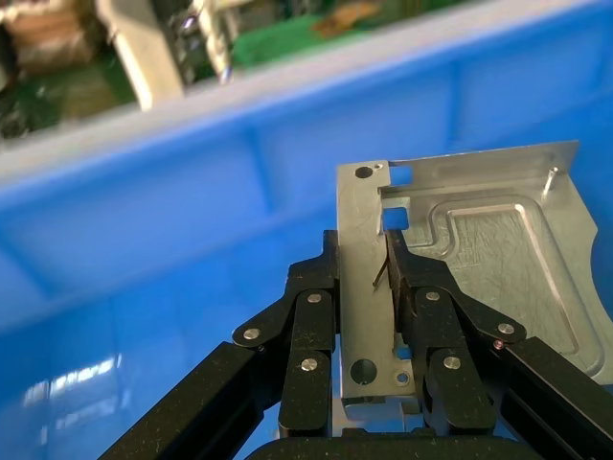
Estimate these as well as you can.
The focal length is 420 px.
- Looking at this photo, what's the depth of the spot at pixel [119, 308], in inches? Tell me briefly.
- Measured from the camera, the spot at pixel [119, 308] is 10.5 in away.
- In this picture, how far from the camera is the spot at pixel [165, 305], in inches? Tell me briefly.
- In this image, the depth of the spot at pixel [165, 305] is roughly 10.3 in.
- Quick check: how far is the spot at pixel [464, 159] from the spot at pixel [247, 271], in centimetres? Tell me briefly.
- From the spot at pixel [464, 159] to the spot at pixel [247, 271] it is 14.6 cm.
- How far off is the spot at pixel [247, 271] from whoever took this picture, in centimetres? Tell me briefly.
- The camera sees the spot at pixel [247, 271] at a depth of 26.7 cm.
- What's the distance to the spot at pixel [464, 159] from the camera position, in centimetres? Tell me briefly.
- The spot at pixel [464, 159] appears at a camera distance of 19.8 cm.
